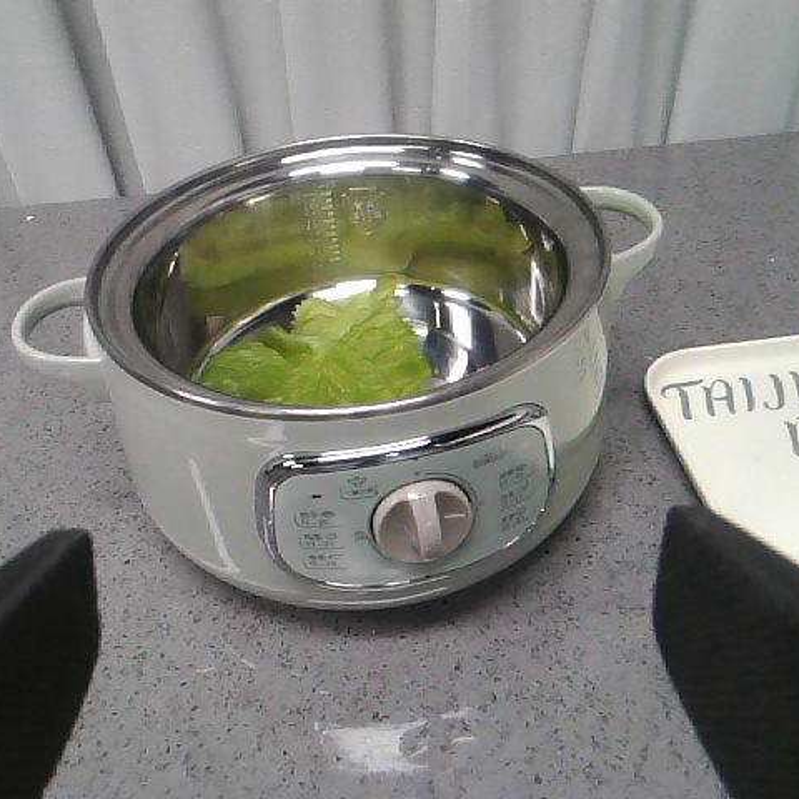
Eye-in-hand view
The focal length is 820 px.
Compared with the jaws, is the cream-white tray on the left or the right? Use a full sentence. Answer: The side of the gripper that the cream-white tray is on is the right.
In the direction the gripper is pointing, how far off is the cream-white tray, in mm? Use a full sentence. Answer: The axial distance from the jaws to the cream-white tray is 297 millimetres.
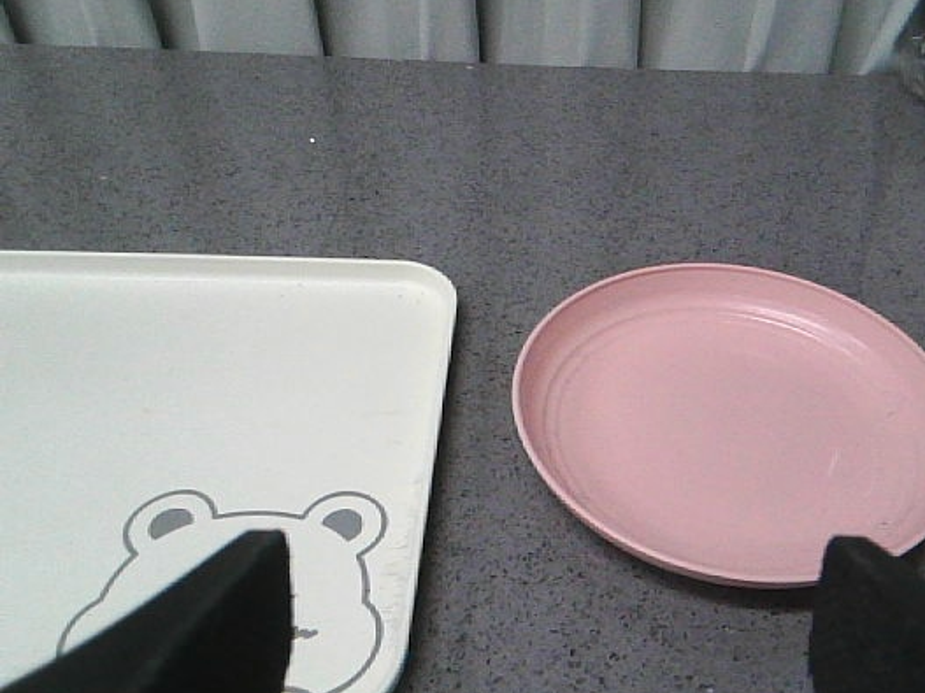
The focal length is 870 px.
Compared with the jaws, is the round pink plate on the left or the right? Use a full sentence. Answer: The side of the gripper that the round pink plate is on is the right.
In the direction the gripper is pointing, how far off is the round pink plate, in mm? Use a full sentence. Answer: The axial distance from the jaws to the round pink plate is 276 millimetres.
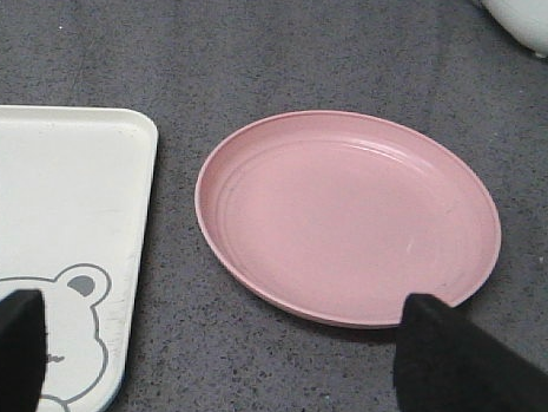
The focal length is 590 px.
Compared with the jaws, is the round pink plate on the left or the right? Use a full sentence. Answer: The side of the gripper that the round pink plate is on is the right.
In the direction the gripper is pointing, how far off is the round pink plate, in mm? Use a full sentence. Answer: The axial distance from the jaws to the round pink plate is 277 millimetres.
